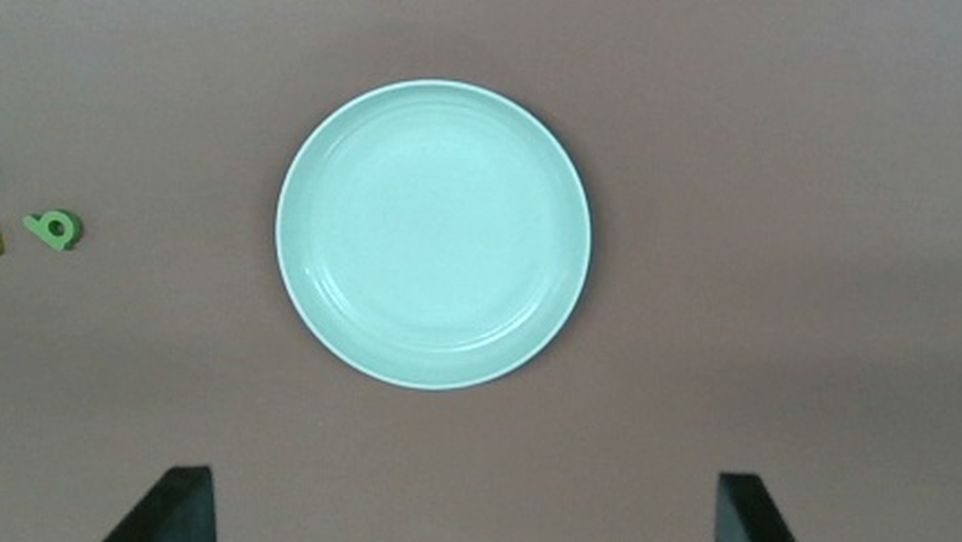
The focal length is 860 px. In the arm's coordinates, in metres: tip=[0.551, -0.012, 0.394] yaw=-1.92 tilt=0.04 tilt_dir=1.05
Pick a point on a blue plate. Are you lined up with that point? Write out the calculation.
Blue plate: at (432, 232)
Going straight down, the gripper lands at: (527, 207)
Offset right in the image ≈ -0.062 m
Offset up in the image ≈ -0.016 m
Image right, in the arm's axes = (cos(yaw), sin(yaw)) = (cos(-1.92), sin(-1.92)) = (-0.342, -0.940)
Image up, in the arm's axes = (-sin(yaw), cos(yaw)) = (0.940, -0.342)
Move = offset right × image right + offset up × image up = -0.062 × (-0.342, -0.940) + (-0.016) × (0.940, -0.342) = (0.006, 0.064) m
Target = tip + move = (0.551, -0.012) + (0.006, 0.064) = (0.557, 0.052) m
Distance to move = √(0.006² + 0.064²) = 0.064 m
Lined up (within 0.02 m)? 0.064 ≥ 0.02, so no
